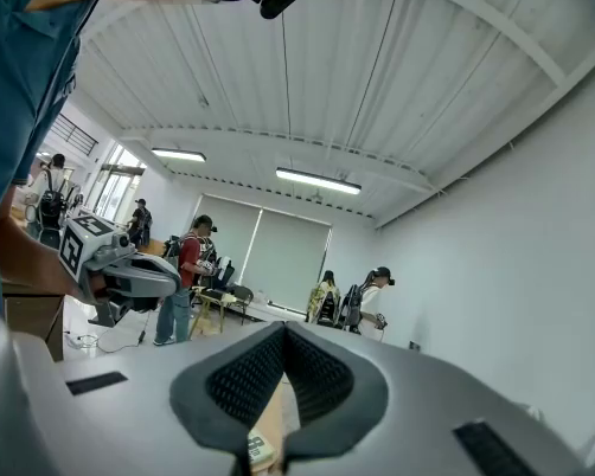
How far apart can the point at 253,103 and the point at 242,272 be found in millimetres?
3289

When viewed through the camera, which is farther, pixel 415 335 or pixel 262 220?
pixel 262 220

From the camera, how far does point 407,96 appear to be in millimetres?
1132

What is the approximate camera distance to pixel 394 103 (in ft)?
4.090

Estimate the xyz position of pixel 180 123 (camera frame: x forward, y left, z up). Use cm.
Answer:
(206.4, 172.0, 171.1)

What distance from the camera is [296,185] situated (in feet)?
10.925

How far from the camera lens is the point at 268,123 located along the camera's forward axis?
6.212 feet

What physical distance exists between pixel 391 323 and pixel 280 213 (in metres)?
3.066

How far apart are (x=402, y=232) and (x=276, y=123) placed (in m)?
2.532

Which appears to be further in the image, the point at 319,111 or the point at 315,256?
the point at 315,256

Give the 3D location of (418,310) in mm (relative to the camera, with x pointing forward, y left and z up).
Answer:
(1896, -1509, -900)

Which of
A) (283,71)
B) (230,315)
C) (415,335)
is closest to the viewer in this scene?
(283,71)

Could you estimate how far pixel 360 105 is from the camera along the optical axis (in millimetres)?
1390

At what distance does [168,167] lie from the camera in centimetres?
369.1

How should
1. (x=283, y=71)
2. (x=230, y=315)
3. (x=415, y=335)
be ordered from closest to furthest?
(x=283, y=71)
(x=415, y=335)
(x=230, y=315)

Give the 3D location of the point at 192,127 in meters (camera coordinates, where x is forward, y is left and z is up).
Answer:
(2.129, 1.537, 1.649)

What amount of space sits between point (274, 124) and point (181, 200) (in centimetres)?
343.1

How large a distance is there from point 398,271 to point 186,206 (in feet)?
15.724

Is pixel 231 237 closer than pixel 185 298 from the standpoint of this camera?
No

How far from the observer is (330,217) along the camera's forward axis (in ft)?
12.853

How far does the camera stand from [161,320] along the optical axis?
155.1 centimetres

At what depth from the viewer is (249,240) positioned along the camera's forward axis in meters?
3.994

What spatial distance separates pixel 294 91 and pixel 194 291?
7.556ft
